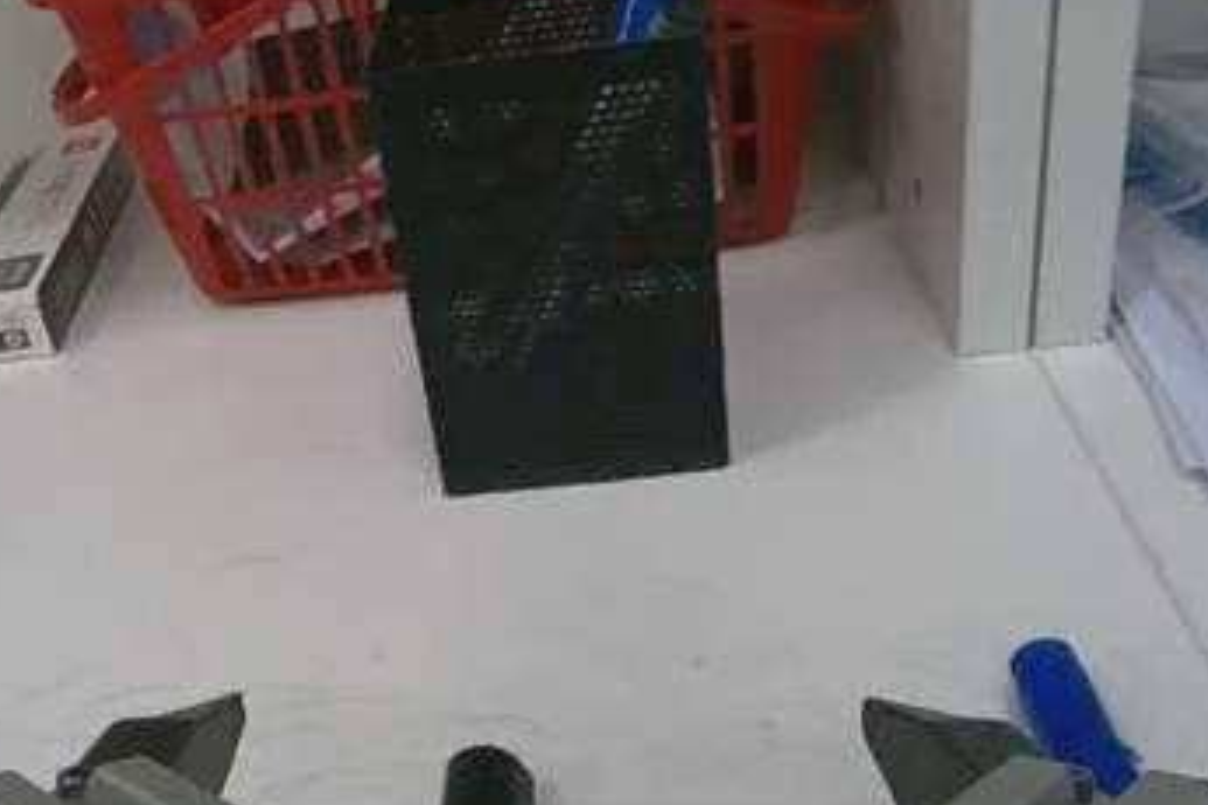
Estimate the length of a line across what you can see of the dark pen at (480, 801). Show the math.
Real span ≈ 1.7 cm
Edges: (442, 801), (533, 801)
Apparent span = 533 - 442 = 91 px
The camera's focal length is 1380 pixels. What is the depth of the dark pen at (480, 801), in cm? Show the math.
Depth = focal length × real span / apparent span = 1380 × 1.7 / 91 = 25.8 cm
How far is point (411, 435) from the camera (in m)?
0.37
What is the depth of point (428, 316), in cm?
31.7
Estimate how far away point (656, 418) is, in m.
0.33
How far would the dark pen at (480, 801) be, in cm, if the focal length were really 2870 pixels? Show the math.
Depth = focal length × real span / apparent span = 2870 × 1.7 / 91 = 53.6 cm
